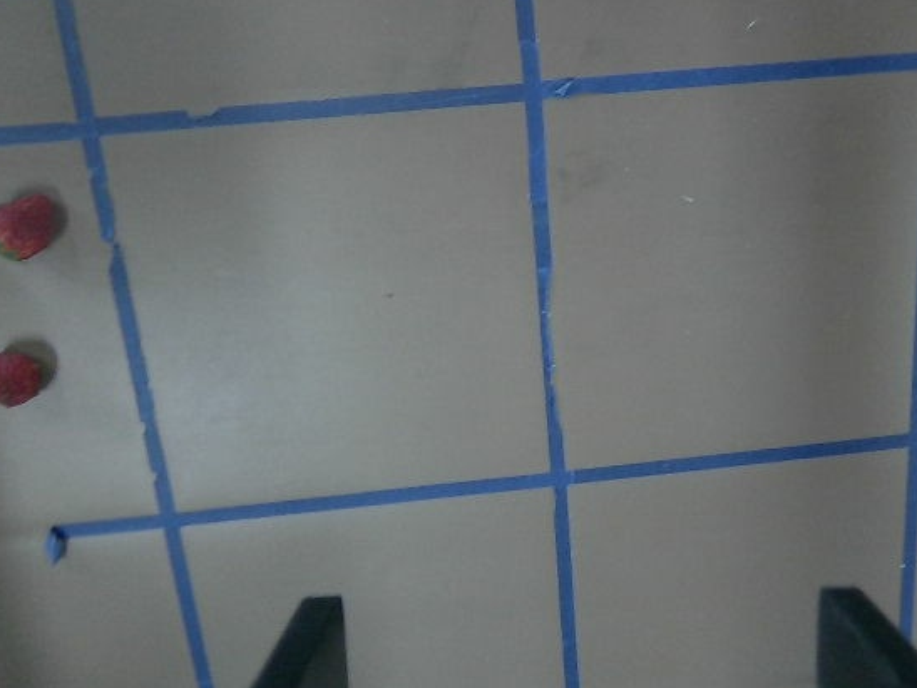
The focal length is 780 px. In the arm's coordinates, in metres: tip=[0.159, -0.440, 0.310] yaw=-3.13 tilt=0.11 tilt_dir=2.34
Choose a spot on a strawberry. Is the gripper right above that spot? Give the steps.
Strawberry: at (19, 226)
Spot straight below the gripper: (503, 332)
Offset right in the image: about -0.253 m
Offset up in the image: about 0.073 m
Image right, in the arm's axes = (cos(yaw), sin(yaw)) = (cos(-3.13), sin(-3.13)) = (-1.000, -0.012)
Image up, in the arm's axes = (-sin(yaw), cos(yaw)) = (0.012, -1.000)
Move = offset right * image right + offset up * image up = -0.253 * (-1.000, -0.012) + 0.073 * (0.012, -1.000) = (0.254, -0.070) m
Goal = tip + move = (0.159, -0.440) + (0.254, -0.070) = (0.413, -0.510) m
Distance to move = sqrt(0.254^2 + (-0.070)^2) = 0.263 m
Lined up (within 0.02 m)? 0.263 >= 0.02, so no
